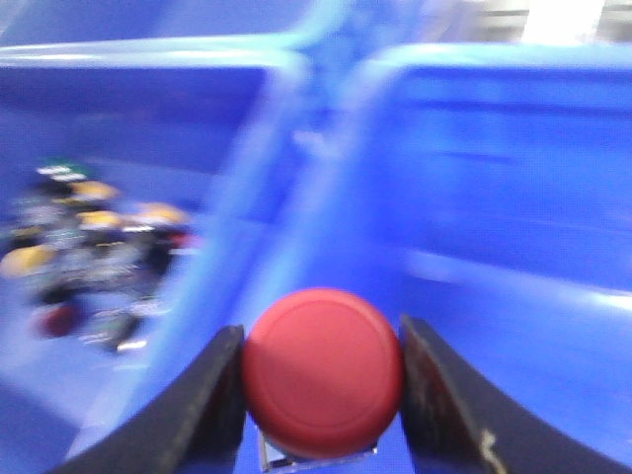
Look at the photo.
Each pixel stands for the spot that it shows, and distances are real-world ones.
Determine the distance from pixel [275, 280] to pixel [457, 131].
Roughly 14.6 centimetres.
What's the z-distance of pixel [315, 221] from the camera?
Roughly 23.0 centimetres.
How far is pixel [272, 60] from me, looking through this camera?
Roughly 29.5 centimetres.
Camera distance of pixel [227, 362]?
Roughly 9.4 centimetres.
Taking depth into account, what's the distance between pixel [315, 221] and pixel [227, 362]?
Roughly 14.0 centimetres.
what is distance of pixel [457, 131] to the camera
Roughly 28.5 centimetres.
